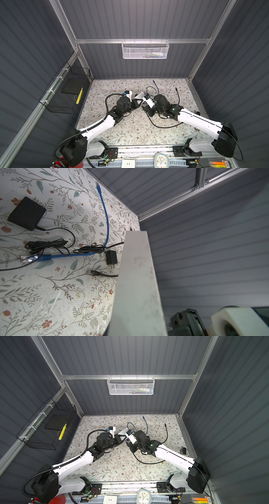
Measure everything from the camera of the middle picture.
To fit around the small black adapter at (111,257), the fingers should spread 40 millimetres.
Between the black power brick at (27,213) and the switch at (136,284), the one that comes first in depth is the switch.
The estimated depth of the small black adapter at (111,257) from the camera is 354 millimetres.
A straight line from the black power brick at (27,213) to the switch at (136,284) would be 260 millimetres long.
